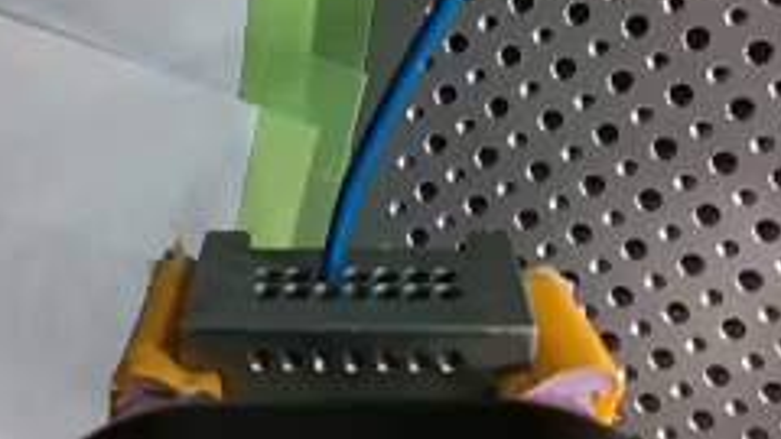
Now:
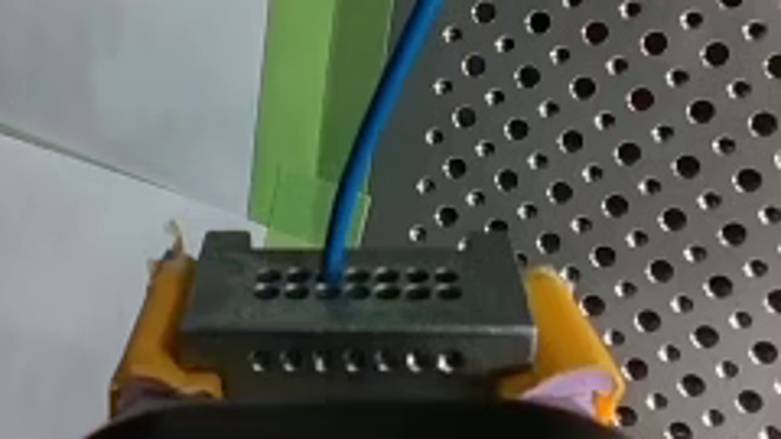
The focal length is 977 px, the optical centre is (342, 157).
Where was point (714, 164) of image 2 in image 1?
[724, 37]
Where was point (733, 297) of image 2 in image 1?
[737, 176]
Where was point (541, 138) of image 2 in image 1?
[546, 11]
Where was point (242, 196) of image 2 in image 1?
[234, 76]
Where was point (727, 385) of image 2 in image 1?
[726, 266]
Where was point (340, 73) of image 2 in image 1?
out of view
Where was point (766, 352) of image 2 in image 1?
[767, 233]
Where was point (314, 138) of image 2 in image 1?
[309, 13]
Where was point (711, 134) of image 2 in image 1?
[722, 6]
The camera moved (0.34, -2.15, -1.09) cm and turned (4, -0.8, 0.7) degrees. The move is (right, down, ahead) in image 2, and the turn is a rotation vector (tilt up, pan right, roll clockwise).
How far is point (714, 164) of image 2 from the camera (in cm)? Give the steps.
In image 1: (724, 37)
Lens distortion: small
Corrected for the turn = (724, 37) rotated by (-4, 0.8, -0.7) degrees = (736, 101)
Disparity in y = 101 − 164 = -63 px
Pixels from centre = 101 − 157 = -56 px
Depth = (focal length × move down − pixels from centre × move ahead) ÷ disparity = (977 × (-2.15) − (-56) × (-1.09)) ÷ (-63) = (-2100.55 − 61.04) ÷ (-63) = -2161.59 ÷ (-63) = 34.3 cm
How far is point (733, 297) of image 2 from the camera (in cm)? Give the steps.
In image 1: (737, 176)
Lens distortion: small
Corrected for the turn = (737, 176) rotated by (-4, 0.8, -0.7) degrees = (755, 240)
Disparity in y = 240 − 297 = -57 px
Pixels from centre = 240 − 157 = 83 px
Depth = (focal length × move down − pixels from centre × move ahead) ÷ disparity = (977 × (-2.15) − 83 × (-1.09)) ÷ (-57) = (-2100.55 − (-90.47)) ÷ (-57) = -2010.08 ÷ (-57) = 35.3 cm
